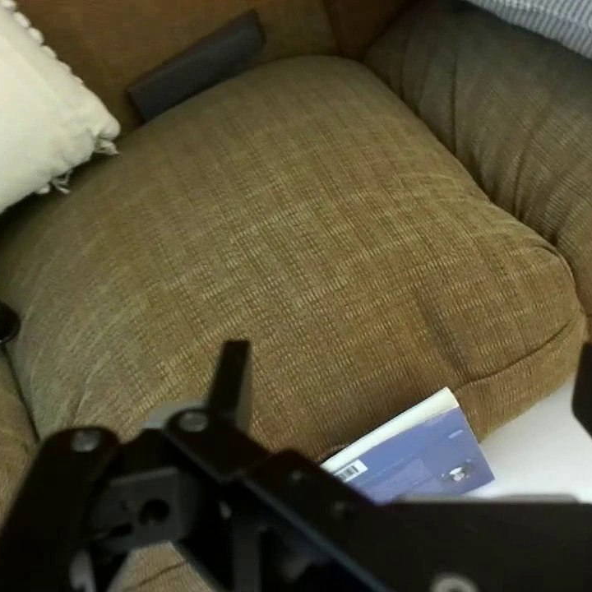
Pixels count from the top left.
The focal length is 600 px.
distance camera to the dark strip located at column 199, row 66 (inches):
28.7
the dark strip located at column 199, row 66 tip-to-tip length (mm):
186
